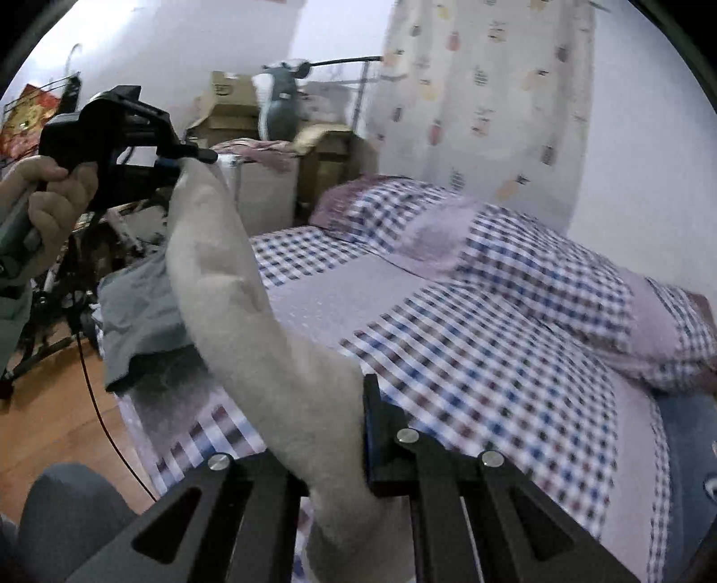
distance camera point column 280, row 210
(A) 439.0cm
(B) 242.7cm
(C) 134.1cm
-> (C) 134.1cm
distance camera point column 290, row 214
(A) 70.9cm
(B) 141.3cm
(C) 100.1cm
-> (B) 141.3cm
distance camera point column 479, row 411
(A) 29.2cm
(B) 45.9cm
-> (B) 45.9cm
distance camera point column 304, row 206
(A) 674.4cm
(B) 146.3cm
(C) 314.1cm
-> (B) 146.3cm
